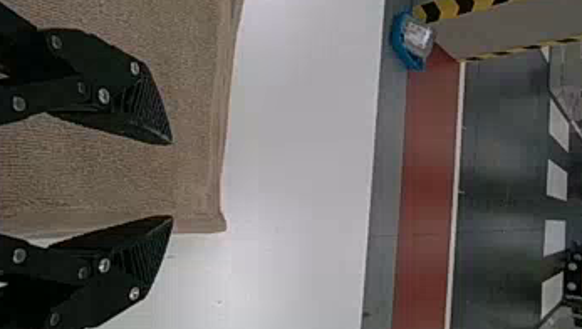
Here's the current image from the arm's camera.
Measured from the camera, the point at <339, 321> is 0.42m away.
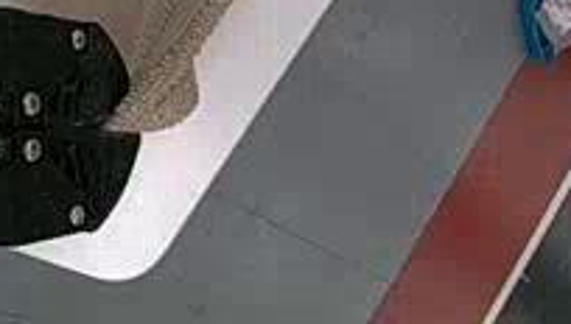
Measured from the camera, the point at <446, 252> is 2.37m away.
